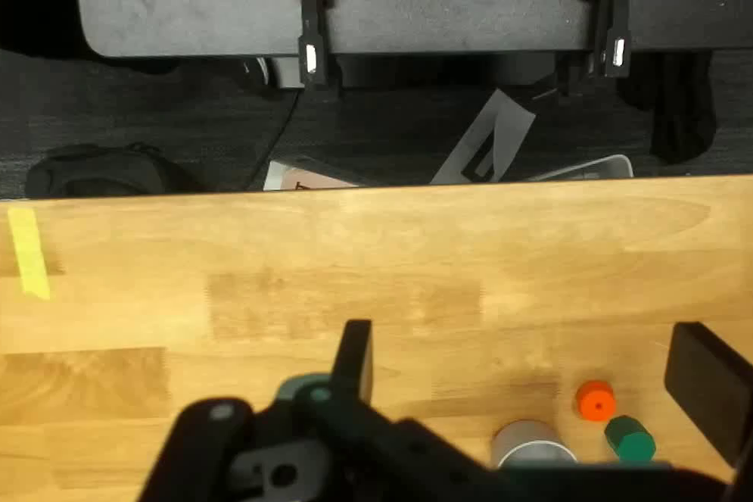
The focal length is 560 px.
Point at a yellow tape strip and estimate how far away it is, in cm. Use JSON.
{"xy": [29, 253], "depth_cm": 52.7}
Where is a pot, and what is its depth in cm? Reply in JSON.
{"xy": [514, 439], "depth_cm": 54.2}
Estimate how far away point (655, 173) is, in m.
1.369
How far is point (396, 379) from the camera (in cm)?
56.9
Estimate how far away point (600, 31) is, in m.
0.462
